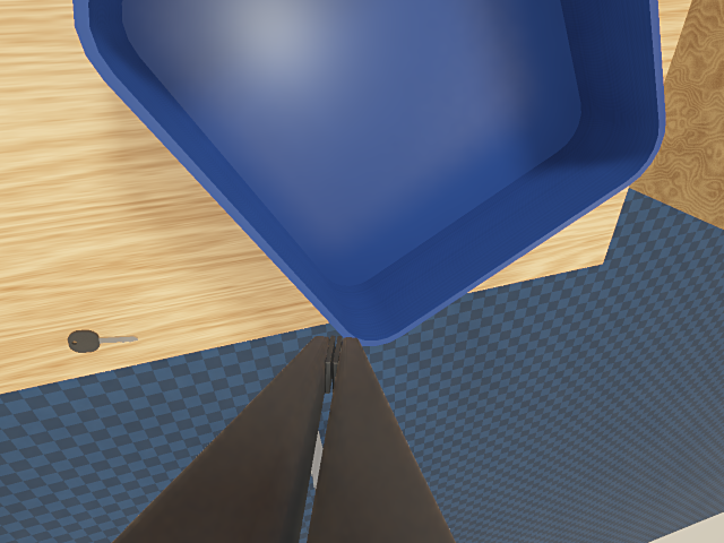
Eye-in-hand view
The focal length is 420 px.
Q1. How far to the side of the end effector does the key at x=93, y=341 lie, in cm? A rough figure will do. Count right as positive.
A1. -23

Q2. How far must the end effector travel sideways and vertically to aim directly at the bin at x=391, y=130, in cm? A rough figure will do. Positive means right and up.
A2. 3, 9

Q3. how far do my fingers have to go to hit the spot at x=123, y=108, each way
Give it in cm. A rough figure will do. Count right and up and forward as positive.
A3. -16, 10, 16

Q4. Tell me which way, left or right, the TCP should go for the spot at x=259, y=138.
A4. left

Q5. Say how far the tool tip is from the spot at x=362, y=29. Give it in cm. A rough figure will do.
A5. 25

